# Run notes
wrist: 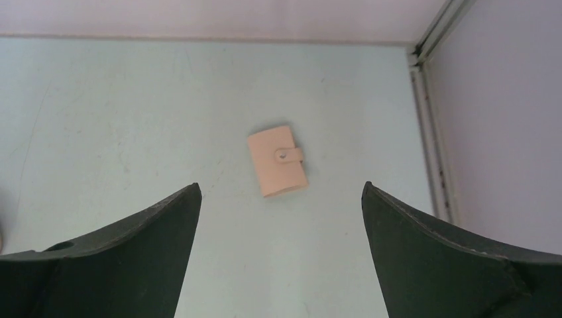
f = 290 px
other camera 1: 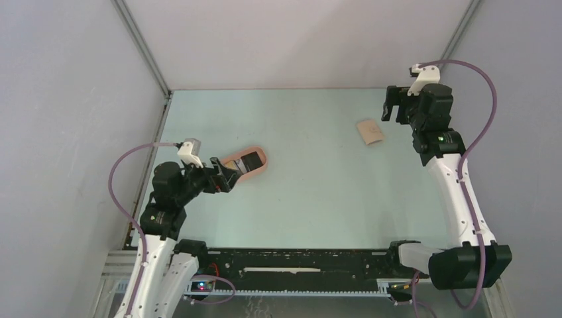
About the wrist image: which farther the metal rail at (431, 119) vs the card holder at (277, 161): The metal rail.
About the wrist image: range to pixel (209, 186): 46.1cm.
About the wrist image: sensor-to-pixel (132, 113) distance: 50.2cm.
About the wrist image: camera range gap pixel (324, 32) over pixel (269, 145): 9.6cm.
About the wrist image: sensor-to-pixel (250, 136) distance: 47.4cm.
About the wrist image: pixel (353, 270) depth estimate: 42.3cm.
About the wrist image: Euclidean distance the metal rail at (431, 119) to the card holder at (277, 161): 30.2cm.
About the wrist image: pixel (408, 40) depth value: 58.7cm.
